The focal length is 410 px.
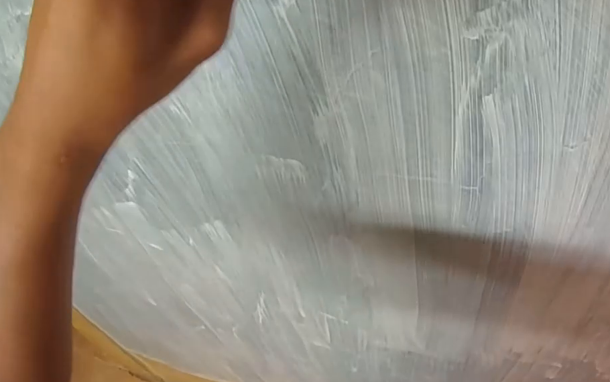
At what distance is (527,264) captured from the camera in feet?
1.397

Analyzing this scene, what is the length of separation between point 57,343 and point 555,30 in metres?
0.400

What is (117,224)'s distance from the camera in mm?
640

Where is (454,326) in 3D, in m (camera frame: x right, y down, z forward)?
(0.228, 0.195, 0.567)

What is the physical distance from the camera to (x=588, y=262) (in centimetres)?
38.6

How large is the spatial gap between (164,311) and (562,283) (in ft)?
2.621

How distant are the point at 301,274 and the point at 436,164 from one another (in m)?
0.286

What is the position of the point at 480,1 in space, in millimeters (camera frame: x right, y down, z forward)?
(122, -140, 254)

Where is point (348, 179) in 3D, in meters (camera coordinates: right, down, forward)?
(0.044, -0.012, 0.423)

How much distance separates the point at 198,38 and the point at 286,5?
0.196 m

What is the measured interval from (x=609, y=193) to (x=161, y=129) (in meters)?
0.474

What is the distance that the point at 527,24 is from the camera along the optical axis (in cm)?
25.1

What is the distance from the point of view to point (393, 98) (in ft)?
1.114

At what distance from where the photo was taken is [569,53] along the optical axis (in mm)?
252

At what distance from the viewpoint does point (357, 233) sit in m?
0.485

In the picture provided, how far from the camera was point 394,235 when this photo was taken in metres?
0.465

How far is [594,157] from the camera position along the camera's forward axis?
0.301m
